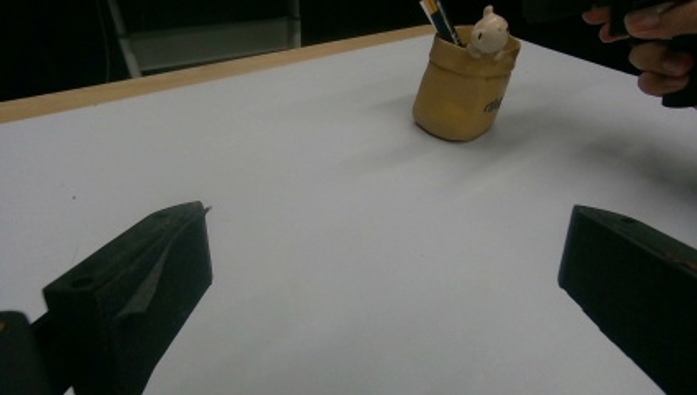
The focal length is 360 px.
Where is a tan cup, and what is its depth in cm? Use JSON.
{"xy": [466, 79], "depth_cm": 28.6}
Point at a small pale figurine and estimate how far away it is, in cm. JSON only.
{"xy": [487, 38], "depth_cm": 25.6}
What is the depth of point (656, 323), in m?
0.066
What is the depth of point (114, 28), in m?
1.358
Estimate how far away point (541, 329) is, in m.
0.185
